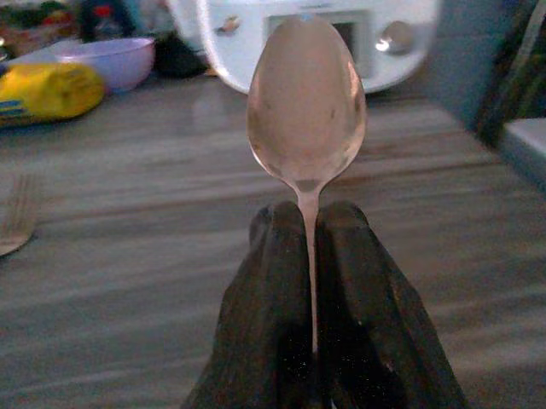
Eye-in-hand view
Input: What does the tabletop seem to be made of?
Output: It seems to be wood or a wood-look laminate, with streaks like grain.
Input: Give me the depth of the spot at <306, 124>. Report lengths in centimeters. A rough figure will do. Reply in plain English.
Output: About 12cm from the camera.
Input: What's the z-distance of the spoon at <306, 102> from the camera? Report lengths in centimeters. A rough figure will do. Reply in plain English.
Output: It's about 12cm away.
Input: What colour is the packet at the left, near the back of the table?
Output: Mostly yellow
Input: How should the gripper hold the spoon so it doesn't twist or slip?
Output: Grip it firmly by the handle and move it steadily, without knocking the bowl end against anything.
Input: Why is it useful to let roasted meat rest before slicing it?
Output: Resting helps the meat keep more of its juices when it is cut.
